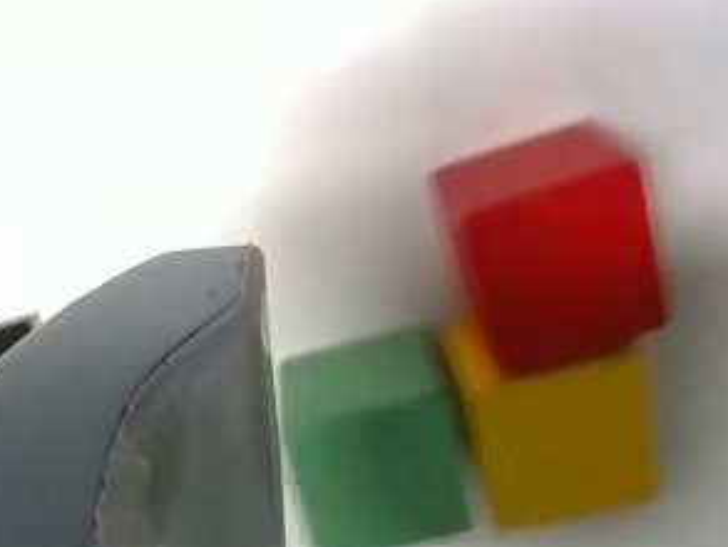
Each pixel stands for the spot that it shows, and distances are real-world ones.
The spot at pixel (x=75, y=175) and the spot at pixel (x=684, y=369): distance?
approximately 168 mm
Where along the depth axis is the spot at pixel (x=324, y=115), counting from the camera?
approximately 239 mm
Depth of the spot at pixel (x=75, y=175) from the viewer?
approximately 237 mm
